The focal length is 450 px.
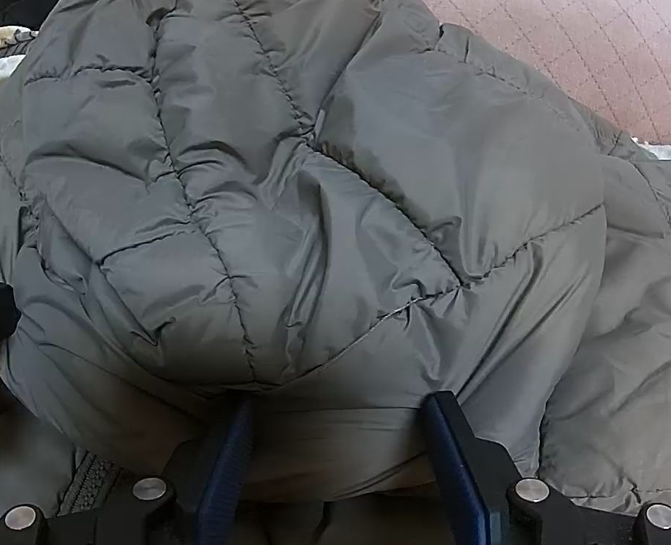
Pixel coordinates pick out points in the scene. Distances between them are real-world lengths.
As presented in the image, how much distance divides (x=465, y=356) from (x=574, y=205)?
0.058m

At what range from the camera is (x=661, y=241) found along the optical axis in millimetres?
149

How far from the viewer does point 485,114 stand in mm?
127

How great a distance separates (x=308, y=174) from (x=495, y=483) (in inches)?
3.47

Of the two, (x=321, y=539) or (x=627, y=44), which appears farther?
(x=627, y=44)

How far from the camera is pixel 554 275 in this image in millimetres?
114

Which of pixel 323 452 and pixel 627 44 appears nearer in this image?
pixel 323 452

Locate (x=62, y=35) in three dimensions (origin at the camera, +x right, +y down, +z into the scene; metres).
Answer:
(-0.088, -0.077, 0.112)

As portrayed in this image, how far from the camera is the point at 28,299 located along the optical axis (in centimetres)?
11.7

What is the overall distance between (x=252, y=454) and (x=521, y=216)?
0.310 ft

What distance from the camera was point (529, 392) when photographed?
0.109 metres

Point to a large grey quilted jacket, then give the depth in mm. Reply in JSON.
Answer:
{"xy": [309, 144], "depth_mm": 129}

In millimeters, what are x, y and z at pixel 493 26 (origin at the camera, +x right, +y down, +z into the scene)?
(133, -211, 329)

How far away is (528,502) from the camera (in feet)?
0.222

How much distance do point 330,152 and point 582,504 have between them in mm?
123

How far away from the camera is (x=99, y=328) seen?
0.107 m

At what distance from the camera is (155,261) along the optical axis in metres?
0.102

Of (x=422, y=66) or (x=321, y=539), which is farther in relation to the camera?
(x=422, y=66)
